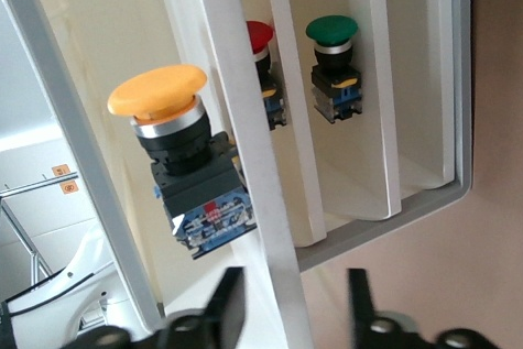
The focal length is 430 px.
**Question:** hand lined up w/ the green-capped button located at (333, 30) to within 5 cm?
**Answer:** no

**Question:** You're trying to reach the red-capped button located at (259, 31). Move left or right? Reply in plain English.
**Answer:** Relative to the gripper, the red-capped button located at (259, 31) is on the left.

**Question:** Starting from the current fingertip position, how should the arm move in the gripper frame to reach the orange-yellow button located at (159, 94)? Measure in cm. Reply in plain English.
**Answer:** Your fingertips get to the orange-yellow button located at (159, 94) if you move the hand 6.5 cm to the left, 8.3 cm up and 4.2 cm forward.

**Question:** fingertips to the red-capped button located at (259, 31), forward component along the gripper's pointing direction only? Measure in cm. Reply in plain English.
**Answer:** Along the gripper's pointing direction, the red-capped button located at (259, 31) lies ahead of the fingertips by 13.4 cm.

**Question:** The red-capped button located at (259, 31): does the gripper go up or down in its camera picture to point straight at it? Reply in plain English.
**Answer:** To point right at the red-capped button located at (259, 31), the image-frame shift for the gripper is up.

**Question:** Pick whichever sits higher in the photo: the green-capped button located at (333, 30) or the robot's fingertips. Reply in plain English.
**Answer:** In the photo, the green-capped button located at (333, 30) appears higher than the robot's fingertips.

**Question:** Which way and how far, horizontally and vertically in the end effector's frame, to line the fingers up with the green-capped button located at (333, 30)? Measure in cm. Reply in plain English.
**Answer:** Aligning the claw with the green-capped button located at (333, 30) in the gripper's own frame takes 1.9 cm to the right and 13.3 cm up.

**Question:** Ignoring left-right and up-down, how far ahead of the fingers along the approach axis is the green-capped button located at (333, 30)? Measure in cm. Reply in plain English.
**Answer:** The axial distance from the jaws to the green-capped button located at (333, 30) is 16.0 cm.

